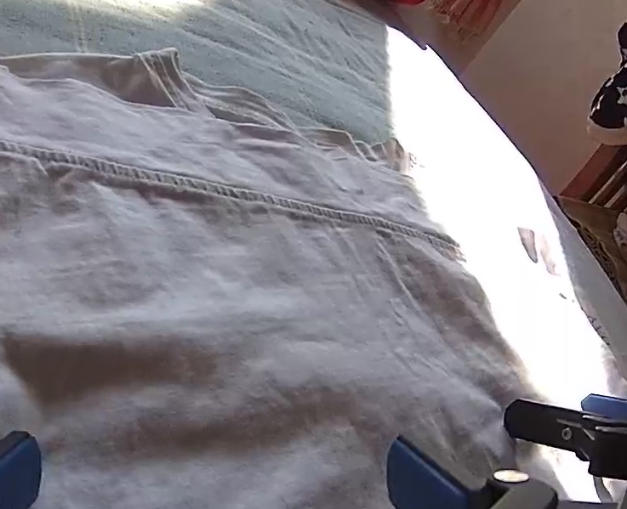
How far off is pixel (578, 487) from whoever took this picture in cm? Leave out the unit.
29.5

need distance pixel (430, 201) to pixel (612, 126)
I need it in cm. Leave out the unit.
98.0

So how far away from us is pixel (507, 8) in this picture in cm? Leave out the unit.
193.3

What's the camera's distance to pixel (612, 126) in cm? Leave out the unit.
117.9

